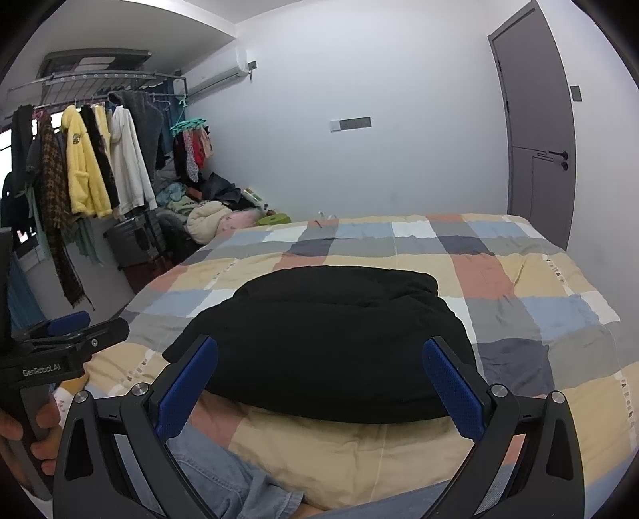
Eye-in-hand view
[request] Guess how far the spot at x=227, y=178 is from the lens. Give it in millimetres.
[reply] 2297 millimetres
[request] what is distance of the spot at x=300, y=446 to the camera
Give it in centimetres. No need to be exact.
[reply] 31 centimetres
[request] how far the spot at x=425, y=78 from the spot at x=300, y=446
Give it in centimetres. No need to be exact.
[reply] 236 centimetres
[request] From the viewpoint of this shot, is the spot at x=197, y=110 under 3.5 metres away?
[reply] yes
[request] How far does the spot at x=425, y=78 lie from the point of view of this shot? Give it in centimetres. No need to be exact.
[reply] 145 centimetres
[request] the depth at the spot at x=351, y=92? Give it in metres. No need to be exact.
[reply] 1.67 metres
